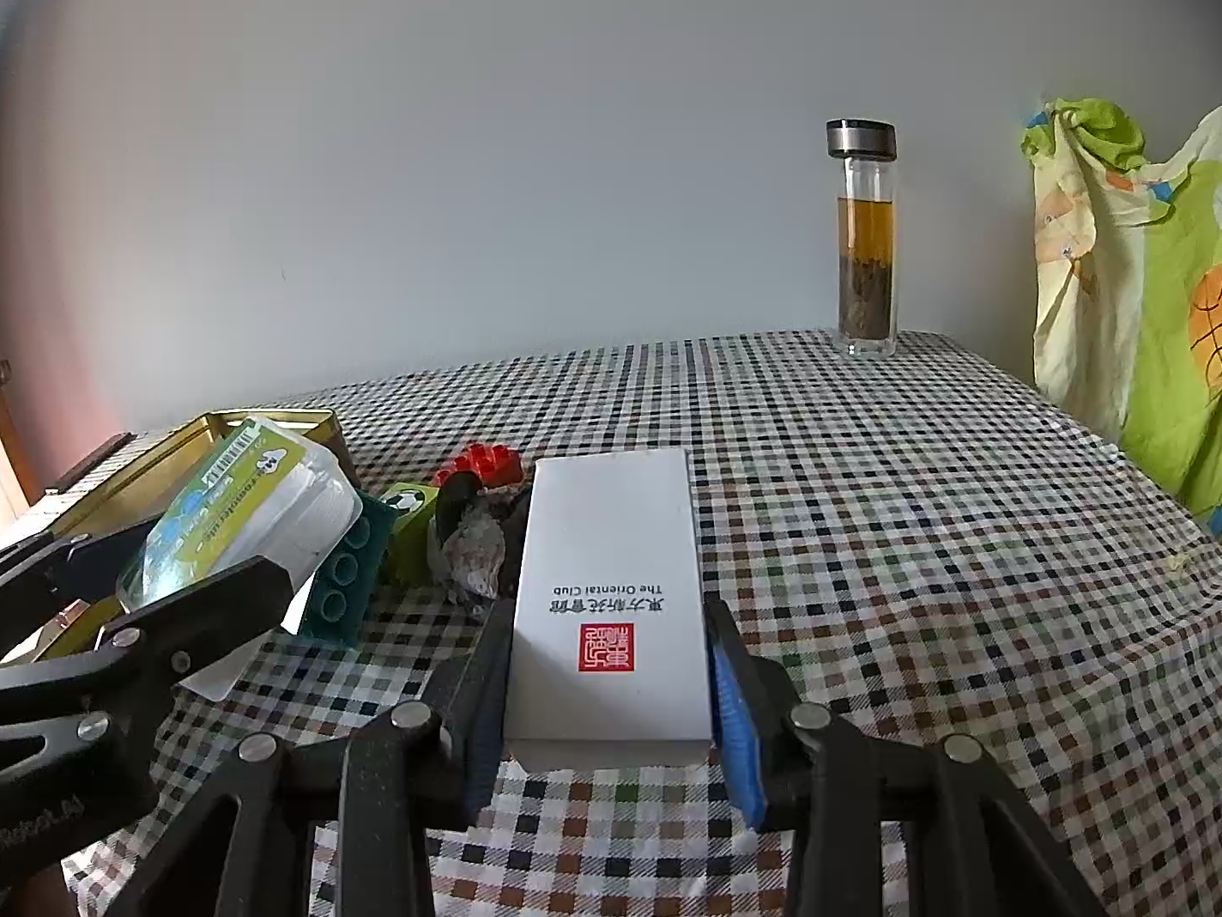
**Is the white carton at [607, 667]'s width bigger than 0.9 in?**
Yes

